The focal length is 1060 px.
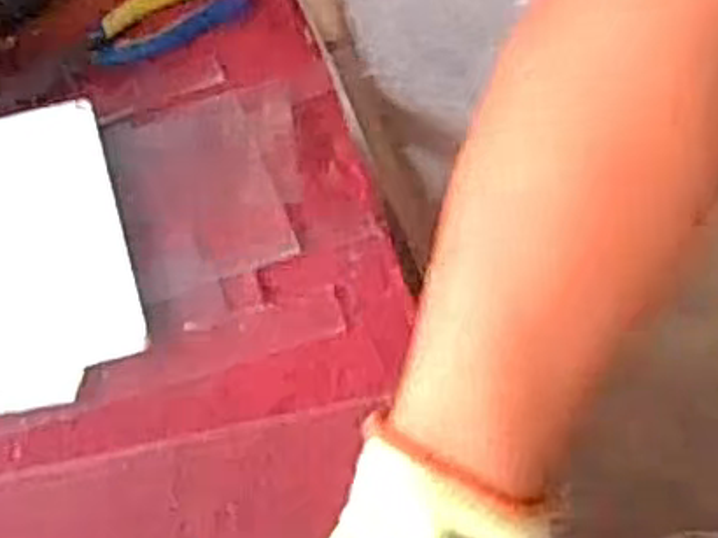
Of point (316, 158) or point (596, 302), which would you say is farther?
point (316, 158)

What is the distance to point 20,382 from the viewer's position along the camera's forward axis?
1.999 ft

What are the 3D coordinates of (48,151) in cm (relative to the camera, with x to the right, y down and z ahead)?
(-19.6, -7.4, 66.1)

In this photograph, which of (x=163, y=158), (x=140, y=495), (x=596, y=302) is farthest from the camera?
(x=163, y=158)

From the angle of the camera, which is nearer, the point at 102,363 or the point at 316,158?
the point at 102,363

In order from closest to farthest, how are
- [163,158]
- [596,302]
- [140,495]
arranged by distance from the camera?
[596,302], [140,495], [163,158]

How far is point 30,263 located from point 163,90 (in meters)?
0.15

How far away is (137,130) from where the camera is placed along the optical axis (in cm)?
68.6

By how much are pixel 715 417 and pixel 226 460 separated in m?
0.95

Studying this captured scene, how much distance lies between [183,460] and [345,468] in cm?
9.1

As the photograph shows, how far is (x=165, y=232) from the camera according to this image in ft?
2.15

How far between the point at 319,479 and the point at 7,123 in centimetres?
29.8

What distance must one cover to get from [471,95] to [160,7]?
3.354 ft

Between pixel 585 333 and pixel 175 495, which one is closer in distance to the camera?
pixel 585 333

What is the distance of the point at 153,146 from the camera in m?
0.68

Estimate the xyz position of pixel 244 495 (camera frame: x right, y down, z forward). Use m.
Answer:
(-0.063, 0.124, 0.592)

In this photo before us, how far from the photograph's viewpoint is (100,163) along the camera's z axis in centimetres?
66.2

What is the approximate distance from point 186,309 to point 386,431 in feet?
0.77

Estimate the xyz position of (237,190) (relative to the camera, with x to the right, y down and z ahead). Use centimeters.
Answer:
(-7.7, -5.0, 67.1)

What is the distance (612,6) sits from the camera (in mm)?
335

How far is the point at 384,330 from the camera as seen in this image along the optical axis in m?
0.63

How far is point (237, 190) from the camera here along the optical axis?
26.41 inches

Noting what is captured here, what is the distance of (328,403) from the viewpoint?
615 mm
